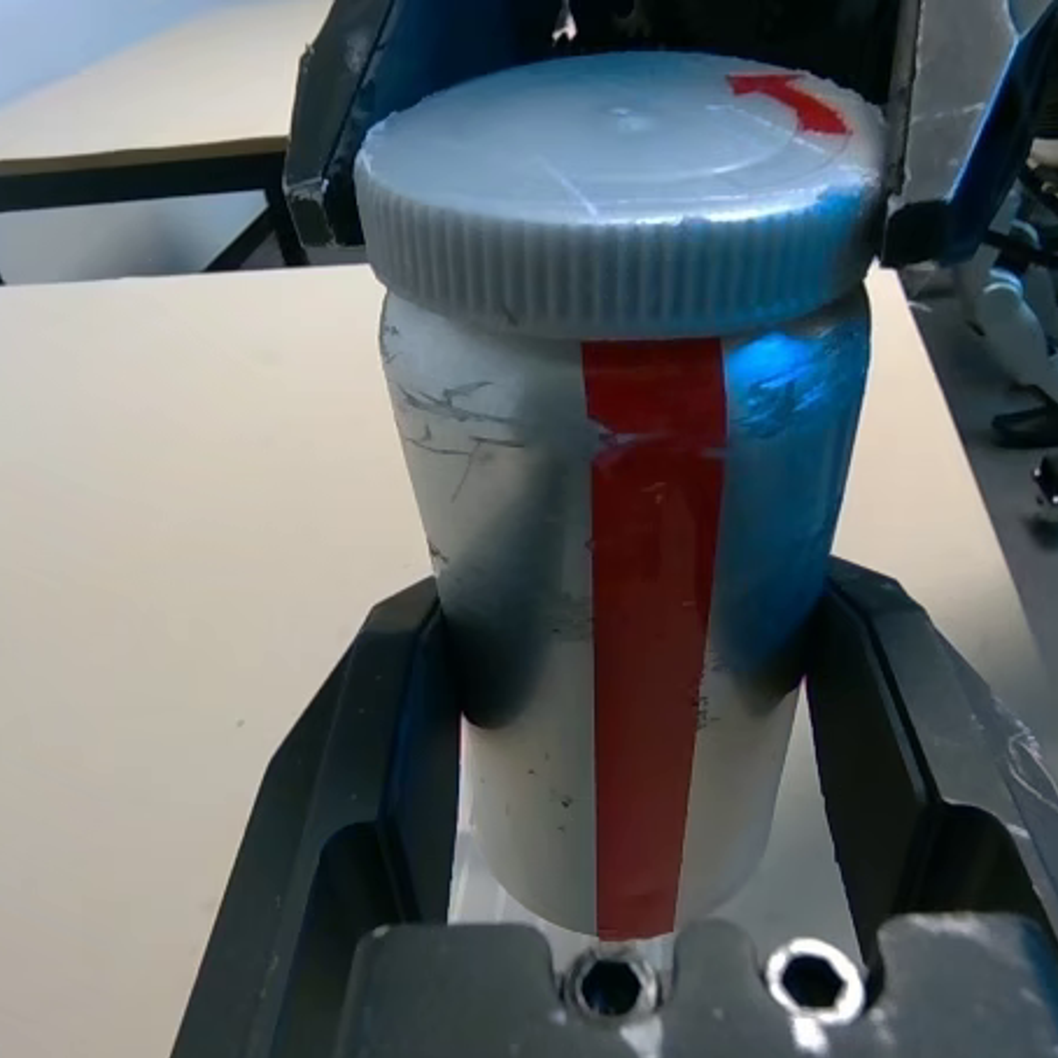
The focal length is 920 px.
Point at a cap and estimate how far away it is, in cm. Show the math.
Pixel: (600, 196)
Opposite edges: (357, 195), (882, 195)
Size in the image = 882 − 357 = 525 px
Physical size ≈ 4.8 cm
Depth = focal length × physical size ÷ size in the image = 920 × 4.8 ÷ 525 = 8.4 cm
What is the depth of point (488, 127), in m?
0.094
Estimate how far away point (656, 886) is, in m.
0.126
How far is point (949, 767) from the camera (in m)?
0.084
